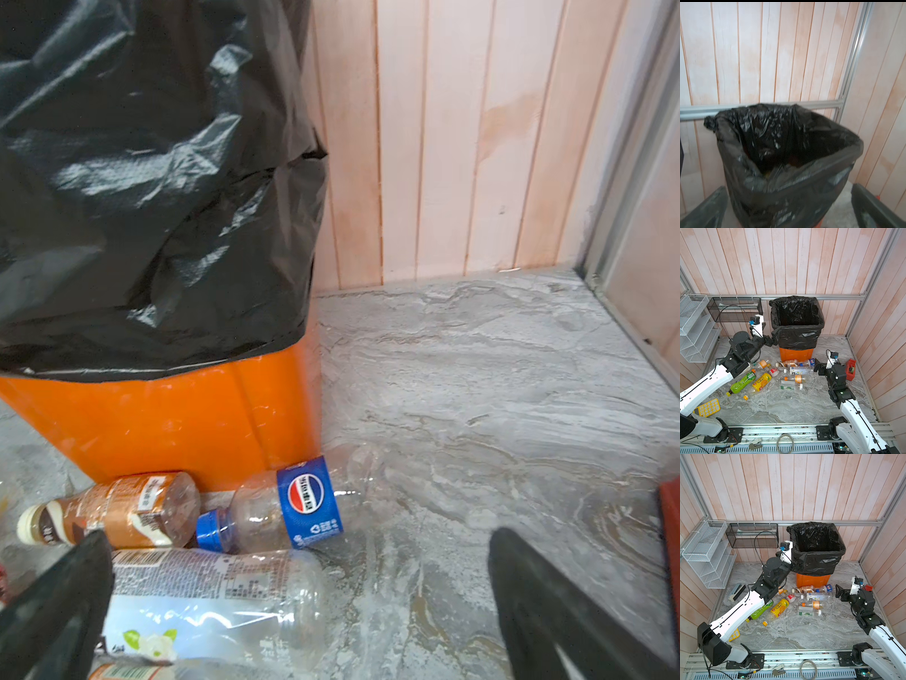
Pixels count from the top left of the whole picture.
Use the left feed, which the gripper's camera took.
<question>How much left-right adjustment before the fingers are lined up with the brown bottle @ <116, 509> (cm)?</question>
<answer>About 14.0 cm to the left, I think.</answer>
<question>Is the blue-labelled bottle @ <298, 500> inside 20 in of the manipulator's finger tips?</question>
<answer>yes</answer>
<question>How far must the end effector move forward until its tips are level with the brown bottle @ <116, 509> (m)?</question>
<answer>Still 0.150 m.</answer>
